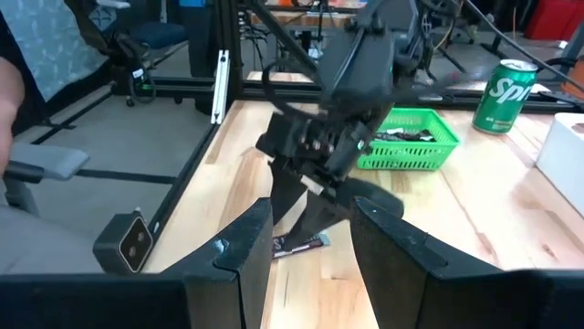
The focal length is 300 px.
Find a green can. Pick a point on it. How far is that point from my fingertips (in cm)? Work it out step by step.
Where the fingertips would meet: at (318, 212), depth ≈ 10.9 cm
Green can: at (514, 78), depth ≈ 48.2 cm
Forward = object depth − fingertip depth = 48.2 − 10.9 = 37.3 cm
Right of the fingertips ≈ 35.7 cm
Down from the fingertips ≈ -15.5 cm
Total distance = √(forward² + right² + down²) = √(37.3² + 35.7² + (-15.5)²) = 53.9 cm
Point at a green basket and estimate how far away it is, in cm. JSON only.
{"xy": [398, 155], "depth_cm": 43.1}
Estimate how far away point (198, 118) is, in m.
2.293
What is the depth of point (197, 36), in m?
2.155
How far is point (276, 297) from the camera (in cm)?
28.5
